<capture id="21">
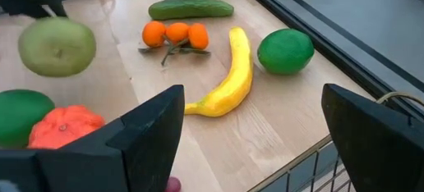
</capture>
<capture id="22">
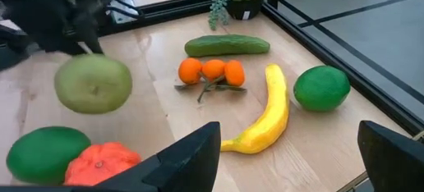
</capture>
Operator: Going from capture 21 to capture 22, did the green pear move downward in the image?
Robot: yes
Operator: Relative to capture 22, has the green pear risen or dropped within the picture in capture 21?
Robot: risen
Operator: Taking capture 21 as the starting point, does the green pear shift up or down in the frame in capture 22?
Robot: down
